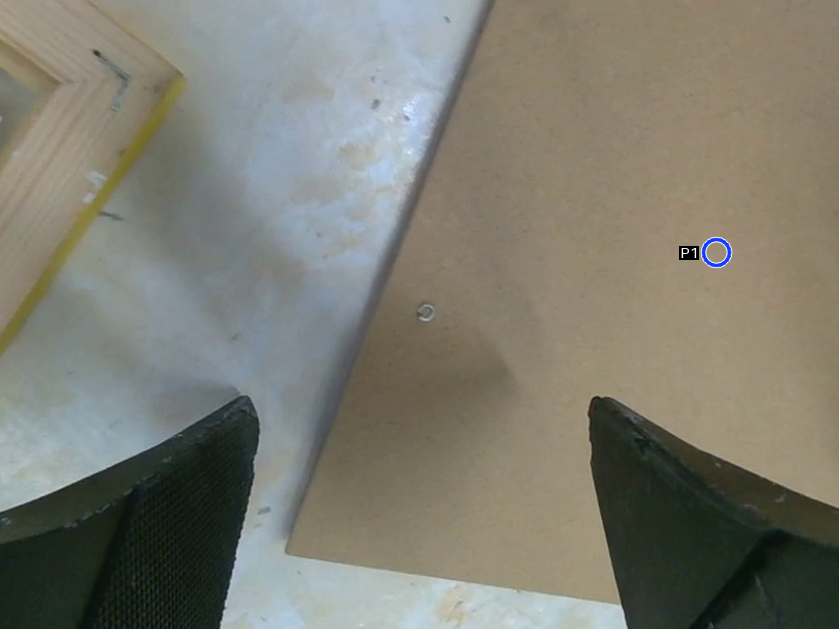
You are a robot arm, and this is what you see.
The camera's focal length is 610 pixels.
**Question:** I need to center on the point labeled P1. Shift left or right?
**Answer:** right

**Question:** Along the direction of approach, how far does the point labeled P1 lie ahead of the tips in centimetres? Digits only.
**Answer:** 6

